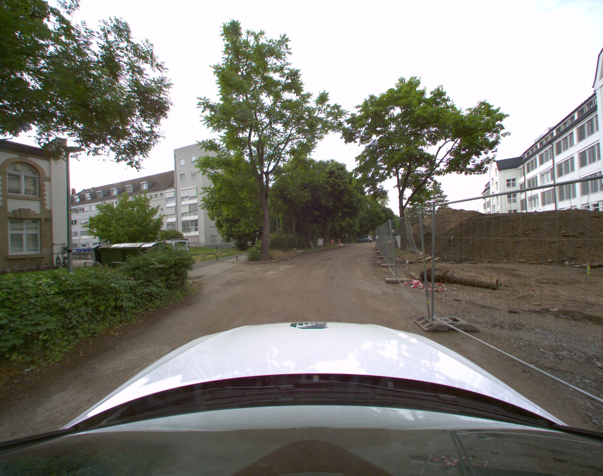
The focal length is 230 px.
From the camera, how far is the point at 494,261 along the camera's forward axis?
9900 millimetres

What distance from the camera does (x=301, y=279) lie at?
8.31 m

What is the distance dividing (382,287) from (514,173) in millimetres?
73323

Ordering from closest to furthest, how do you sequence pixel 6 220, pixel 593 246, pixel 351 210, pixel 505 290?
pixel 505 290, pixel 593 246, pixel 6 220, pixel 351 210

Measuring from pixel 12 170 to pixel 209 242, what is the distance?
1161 inches

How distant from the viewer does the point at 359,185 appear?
14.3 m

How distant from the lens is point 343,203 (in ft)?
85.3

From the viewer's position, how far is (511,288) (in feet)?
19.2

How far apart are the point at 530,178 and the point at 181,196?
75.7 m

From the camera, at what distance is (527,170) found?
52.1 meters

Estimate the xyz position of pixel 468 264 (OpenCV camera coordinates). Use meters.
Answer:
(7.05, 1.19, 9.78)

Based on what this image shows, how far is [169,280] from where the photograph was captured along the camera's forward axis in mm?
5815

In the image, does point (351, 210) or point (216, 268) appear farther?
point (351, 210)

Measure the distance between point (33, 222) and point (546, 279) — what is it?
1032 inches

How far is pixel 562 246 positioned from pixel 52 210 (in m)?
28.0

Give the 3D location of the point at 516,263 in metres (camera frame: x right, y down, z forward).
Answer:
(8.49, 1.07, 9.09)

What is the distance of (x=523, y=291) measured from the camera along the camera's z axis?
17.9 feet

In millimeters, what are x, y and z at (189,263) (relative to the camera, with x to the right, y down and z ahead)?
(-3259, 735, 6337)

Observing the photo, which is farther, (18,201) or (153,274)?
(18,201)

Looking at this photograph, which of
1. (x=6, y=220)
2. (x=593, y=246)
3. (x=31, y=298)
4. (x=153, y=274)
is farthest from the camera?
(x=6, y=220)

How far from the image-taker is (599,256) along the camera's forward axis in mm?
8299

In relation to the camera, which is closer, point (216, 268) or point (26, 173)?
point (216, 268)

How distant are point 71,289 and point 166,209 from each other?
49604 mm
